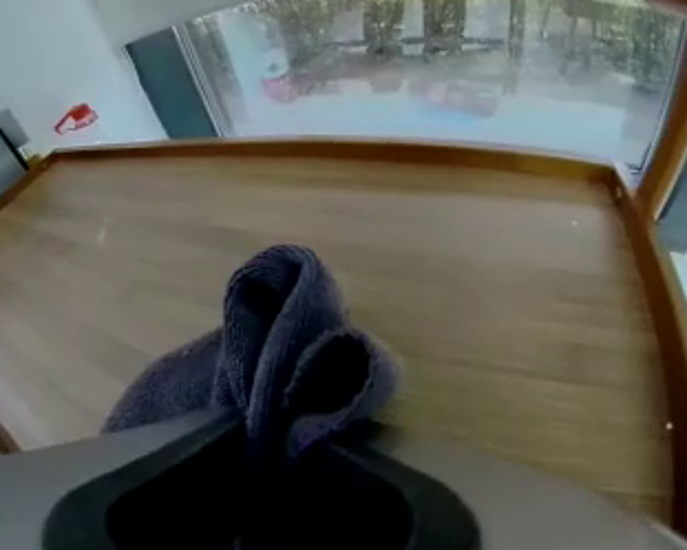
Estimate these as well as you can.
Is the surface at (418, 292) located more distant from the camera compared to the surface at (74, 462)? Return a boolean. true
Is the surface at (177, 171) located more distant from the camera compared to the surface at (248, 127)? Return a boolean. false
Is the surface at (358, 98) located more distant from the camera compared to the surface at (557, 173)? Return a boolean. true
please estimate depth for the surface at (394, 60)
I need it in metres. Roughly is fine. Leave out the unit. 0.72
